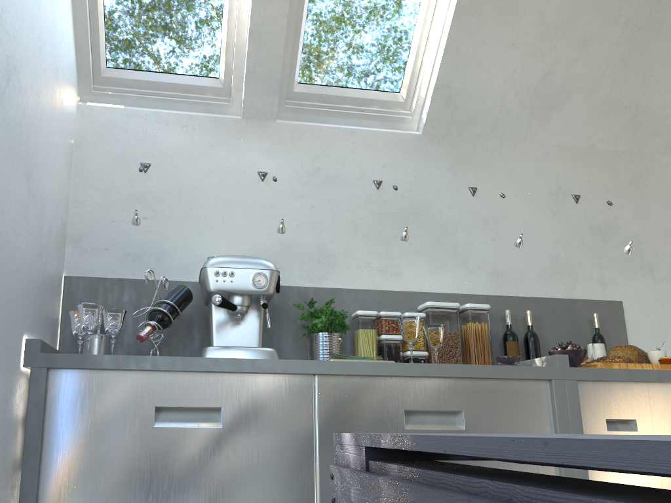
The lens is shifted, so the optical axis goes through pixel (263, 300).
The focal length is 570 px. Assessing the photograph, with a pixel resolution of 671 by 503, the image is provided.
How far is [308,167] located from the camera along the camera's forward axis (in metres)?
2.95

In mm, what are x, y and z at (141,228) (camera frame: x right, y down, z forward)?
(-588, -343, 2745)

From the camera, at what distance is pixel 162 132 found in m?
2.87

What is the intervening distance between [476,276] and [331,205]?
833 millimetres

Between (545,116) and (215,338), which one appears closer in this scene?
(215,338)

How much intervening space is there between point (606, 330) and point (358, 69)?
188cm

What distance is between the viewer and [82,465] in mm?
1969

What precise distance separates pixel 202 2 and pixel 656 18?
7.42ft

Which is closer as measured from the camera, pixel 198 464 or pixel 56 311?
pixel 198 464

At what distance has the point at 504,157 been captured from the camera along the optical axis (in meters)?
3.14

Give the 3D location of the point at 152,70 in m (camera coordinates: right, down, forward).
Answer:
(-0.57, -1.18, 2.95)

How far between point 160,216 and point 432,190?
4.69 ft

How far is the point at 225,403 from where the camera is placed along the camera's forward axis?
2087 mm

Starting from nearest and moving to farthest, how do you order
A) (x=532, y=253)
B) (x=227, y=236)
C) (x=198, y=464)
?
1. (x=198, y=464)
2. (x=227, y=236)
3. (x=532, y=253)

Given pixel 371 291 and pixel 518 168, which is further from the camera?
pixel 518 168

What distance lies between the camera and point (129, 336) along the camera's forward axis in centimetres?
261

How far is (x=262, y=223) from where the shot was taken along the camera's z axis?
9.32 feet

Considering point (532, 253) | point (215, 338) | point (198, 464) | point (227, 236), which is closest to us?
point (198, 464)

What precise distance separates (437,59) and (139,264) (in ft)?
6.03

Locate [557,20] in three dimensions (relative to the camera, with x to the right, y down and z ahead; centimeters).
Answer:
(146, -138, 283)

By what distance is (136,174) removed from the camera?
280 centimetres

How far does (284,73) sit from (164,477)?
2.06 metres

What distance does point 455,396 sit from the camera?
2.22 meters
